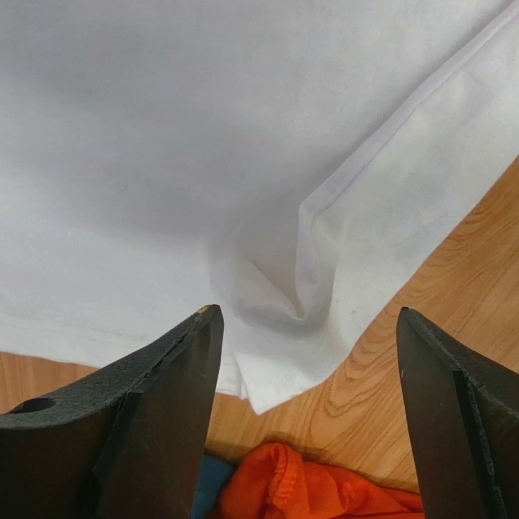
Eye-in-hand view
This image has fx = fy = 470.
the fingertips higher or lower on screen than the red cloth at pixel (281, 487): higher
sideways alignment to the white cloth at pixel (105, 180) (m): 0.074 to the left
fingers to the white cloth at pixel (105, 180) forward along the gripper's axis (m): 0.049
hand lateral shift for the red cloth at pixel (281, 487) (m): 0.015 to the left
